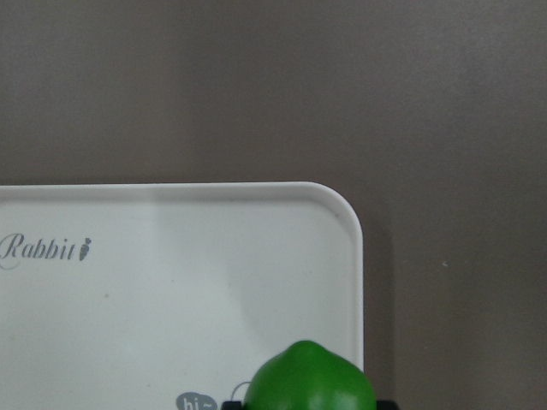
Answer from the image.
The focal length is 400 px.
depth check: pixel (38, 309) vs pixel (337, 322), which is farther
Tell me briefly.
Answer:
Pixel (38, 309) is more distant.
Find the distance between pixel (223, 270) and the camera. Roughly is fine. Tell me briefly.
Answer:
0.26 metres, roughly.
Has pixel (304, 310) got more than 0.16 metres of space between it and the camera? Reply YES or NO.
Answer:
YES
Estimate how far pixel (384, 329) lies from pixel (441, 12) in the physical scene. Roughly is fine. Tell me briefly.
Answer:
My estimate is 0.19 metres.
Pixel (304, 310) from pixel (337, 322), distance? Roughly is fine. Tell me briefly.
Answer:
roughly 0.02 metres
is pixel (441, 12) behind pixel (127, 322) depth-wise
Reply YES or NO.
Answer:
NO
